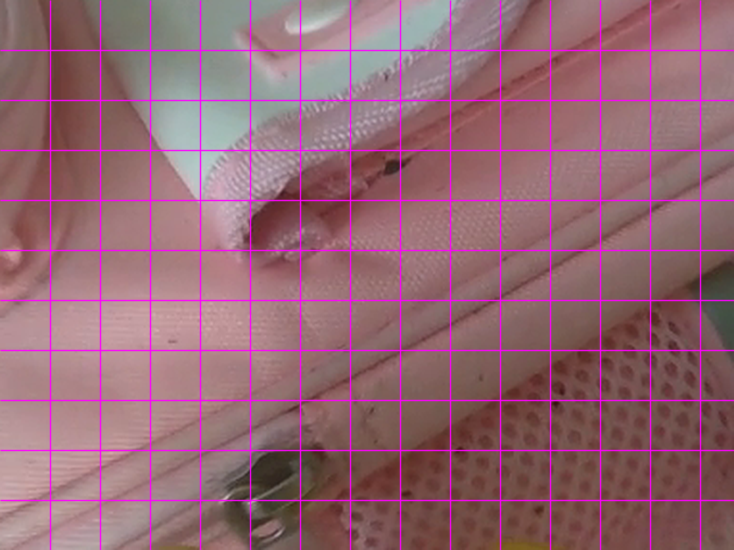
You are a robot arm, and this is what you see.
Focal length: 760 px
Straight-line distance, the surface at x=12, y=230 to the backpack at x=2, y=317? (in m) 0.014 m
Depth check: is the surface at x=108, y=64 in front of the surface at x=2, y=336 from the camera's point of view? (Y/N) N
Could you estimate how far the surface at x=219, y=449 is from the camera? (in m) 0.108 m
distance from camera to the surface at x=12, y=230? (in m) 0.118 m
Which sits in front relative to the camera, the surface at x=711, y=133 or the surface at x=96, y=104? the surface at x=711, y=133
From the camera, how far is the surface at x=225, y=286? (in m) 0.116 m
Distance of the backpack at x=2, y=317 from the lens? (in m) 0.118 m
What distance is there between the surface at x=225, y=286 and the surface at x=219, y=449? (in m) 0.025 m
